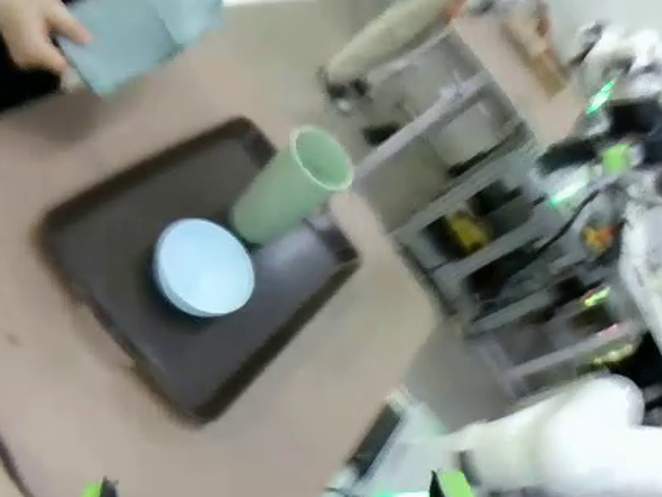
What gripper opening do I need for the light blue bowl? Tell me briefly.
11.9 centimetres
Length of the pale green cup? Tell me briefly.
Approximately 16.8 centimetres.
How wide does the hand have to open to take the pale green cup? Tell me briefly.
Roughly 7.7 centimetres.
Along the viewing direction, how far away is the light blue bowl? Tell me briefly.
About 61.0 centimetres.
